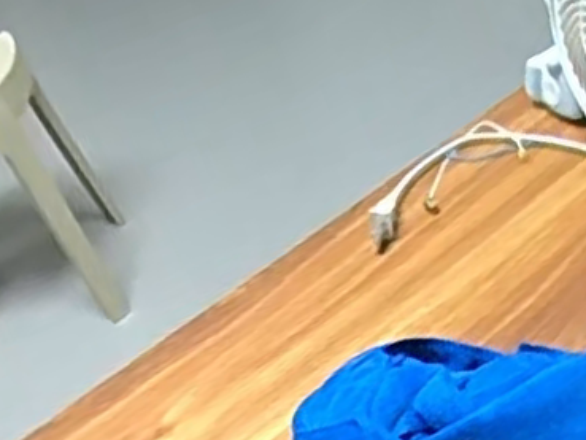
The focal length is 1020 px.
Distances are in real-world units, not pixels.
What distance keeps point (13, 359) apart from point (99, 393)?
1284 mm

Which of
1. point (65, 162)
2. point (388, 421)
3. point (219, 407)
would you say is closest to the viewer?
point (388, 421)

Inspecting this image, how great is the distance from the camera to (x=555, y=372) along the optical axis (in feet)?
1.912

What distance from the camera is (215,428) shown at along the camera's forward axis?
2.278 feet

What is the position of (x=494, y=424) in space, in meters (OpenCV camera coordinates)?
(0.112, 0.115, 0.560)

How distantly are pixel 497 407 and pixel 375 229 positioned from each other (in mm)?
251

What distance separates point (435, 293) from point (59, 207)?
1128mm

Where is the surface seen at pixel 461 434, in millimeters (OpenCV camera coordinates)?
(93, 119, 558)

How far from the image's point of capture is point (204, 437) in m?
0.692

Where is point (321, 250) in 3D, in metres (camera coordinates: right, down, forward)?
(0.024, 0.024, 0.813)

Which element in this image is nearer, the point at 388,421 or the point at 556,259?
the point at 388,421

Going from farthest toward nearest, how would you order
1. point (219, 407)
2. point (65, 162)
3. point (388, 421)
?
point (65, 162)
point (219, 407)
point (388, 421)

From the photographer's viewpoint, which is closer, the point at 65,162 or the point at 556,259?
the point at 556,259

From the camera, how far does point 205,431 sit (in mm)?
694

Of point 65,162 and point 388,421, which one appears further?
point 65,162

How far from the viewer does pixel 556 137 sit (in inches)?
33.30

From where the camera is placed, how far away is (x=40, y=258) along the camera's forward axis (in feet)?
6.958

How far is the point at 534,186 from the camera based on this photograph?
0.804m

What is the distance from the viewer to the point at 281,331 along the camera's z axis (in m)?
0.750

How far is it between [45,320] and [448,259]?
1.345 m

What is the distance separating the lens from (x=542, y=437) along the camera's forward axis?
0.561m

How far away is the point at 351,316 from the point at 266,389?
0.271ft
